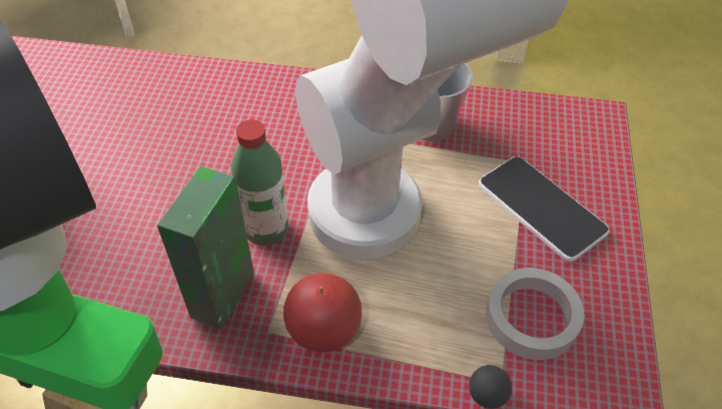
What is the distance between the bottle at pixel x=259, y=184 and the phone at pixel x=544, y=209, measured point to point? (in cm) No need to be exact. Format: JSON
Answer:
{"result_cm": 36}
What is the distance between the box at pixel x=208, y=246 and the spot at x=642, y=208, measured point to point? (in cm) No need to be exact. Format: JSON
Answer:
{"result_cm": 137}
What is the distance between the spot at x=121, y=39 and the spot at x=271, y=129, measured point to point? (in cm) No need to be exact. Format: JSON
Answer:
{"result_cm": 139}
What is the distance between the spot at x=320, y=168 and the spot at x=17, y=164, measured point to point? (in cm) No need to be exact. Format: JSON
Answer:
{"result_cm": 62}
